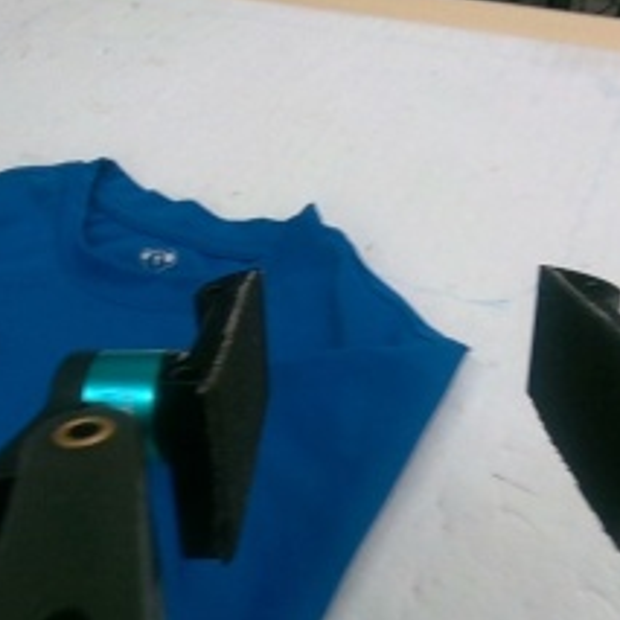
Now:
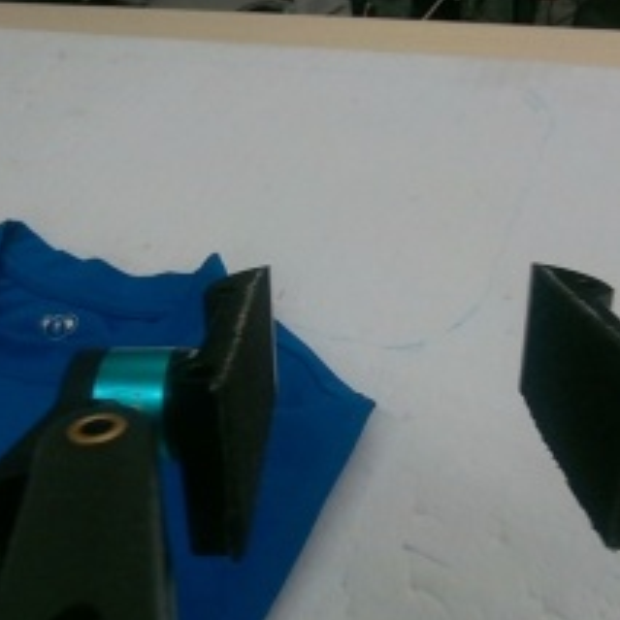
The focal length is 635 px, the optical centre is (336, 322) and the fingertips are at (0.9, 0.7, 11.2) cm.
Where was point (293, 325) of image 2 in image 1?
[382, 274]
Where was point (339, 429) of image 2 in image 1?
[433, 369]
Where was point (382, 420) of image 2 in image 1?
[471, 365]
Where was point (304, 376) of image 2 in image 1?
[398, 320]
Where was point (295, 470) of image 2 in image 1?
[394, 401]
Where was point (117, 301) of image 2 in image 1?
[212, 241]
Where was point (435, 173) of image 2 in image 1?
[512, 147]
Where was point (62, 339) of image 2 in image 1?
[162, 271]
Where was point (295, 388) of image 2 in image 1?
[391, 330]
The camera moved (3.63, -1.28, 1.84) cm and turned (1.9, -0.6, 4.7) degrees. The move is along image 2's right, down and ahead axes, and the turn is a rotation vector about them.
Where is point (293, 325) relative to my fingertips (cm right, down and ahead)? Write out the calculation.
In image 1: (382, 274)
Lens distortion: small
Without the rotation = (382, 274) rotated by (-1.9, 0.6, -4.7) degrees = (385, 291)
Parallax in x = 385 - 293 = 92 px
Pixels from centre = 385 - 336 = 49 px
Depth = (focal length * move right - pixels from centre * move ahead) / parallax = (635 * 3.63 - 49 * 1.84) / 92 = (2305.05 - 90.16) / 92 = 2214.89 / 92 = 24.1 cm
Right of the camera = (x - centre x) * depth / focal length = (293 - 336) * 24.1 / 635 = -1.6 cm
Down from the camera = (y - centre y) * depth / focal length = (325 - 322) * 24.1 / 635 = 0.1 cm
Offset = (right, down, depth) - fingertips = (-1.6, 0.1, 24.1) - (0.9, 0.7, 11.2) = (-2.5, -0.6, 12.9) cm
Between the fingers? no
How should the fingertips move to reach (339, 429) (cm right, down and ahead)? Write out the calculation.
In image 1: (433, 369)
Lens distortion: small
Without the rotation = (433, 369) rotated by (-1.9, 0.6, -4.7) degrees = (445, 382)
Parallax in x = 445 - 339 = 106 px
Pixels from centre = 445 - 336 = 109 px
Depth = (focal length * move right - pixels from centre * move ahead) / parallax = (635 * 3.63 - 109 * 1.84) / 106 = (2305.05 - 200.56) / 106 = 2104.49 / 106 = 19.9 cm
Right of the camera = (x - centre x) * depth / focal length = (339 - 336) * 19.9 / 635 = 0.1 cm
Down from the camera = (y - centre y) * depth / focal length = (429 - 322) * 19.9 / 635 = 3.4 cm
Offset = (right, down, depth) - fingertips = (0.1, 3.4, 19.9) - (0.9, 0.7, 11.2) = (-0.8, 2.7, 8.7) cm
Between the fingers? no
